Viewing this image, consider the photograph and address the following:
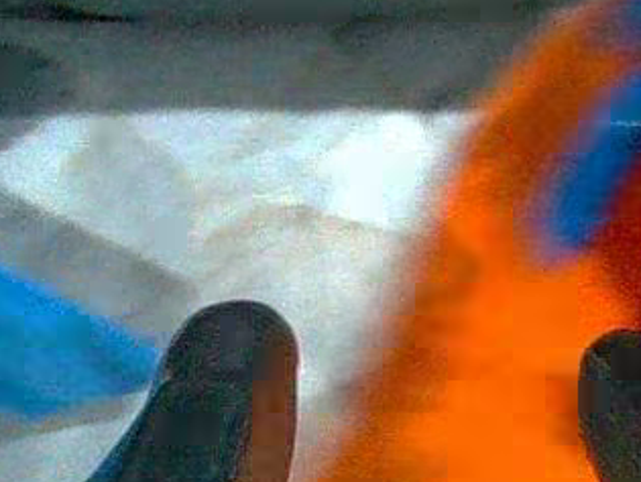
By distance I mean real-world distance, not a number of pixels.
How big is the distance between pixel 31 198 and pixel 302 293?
324 mm

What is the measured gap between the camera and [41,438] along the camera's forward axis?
0.806 meters

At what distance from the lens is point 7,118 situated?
0.966 metres

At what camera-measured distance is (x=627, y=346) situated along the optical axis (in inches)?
3.54

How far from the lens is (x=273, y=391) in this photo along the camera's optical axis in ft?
0.281

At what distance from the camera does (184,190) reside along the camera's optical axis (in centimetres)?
88.6

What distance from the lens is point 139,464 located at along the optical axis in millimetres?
67

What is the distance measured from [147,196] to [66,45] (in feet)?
0.752

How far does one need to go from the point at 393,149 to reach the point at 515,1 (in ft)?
0.653

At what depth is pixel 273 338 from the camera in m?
0.092

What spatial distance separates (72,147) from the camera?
93.5cm

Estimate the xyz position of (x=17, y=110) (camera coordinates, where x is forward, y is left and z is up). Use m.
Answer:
(0.969, 0.337, 0.143)

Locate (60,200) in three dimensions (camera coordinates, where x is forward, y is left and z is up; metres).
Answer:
(0.911, 0.275, 0.041)

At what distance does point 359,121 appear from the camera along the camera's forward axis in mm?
881

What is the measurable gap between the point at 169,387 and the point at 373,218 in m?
0.757

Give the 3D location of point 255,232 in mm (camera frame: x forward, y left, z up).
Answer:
(851, 65, 6)
